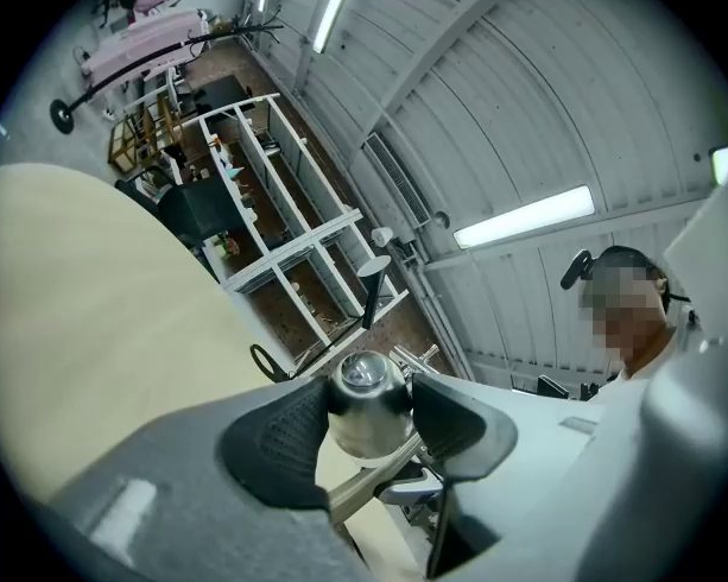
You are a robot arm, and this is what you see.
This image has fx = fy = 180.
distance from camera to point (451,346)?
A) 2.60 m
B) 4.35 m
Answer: A
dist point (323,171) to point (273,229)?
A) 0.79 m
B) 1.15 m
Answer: B
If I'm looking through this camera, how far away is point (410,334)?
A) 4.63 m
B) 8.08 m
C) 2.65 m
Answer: C
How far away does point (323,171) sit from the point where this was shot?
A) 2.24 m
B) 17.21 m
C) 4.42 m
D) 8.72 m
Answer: A
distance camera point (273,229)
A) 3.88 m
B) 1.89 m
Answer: B
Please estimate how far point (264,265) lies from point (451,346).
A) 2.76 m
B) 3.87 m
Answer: A
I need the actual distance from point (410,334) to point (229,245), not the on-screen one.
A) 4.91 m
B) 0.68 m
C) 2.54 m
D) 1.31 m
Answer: C
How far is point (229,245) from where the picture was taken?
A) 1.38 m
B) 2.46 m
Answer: A
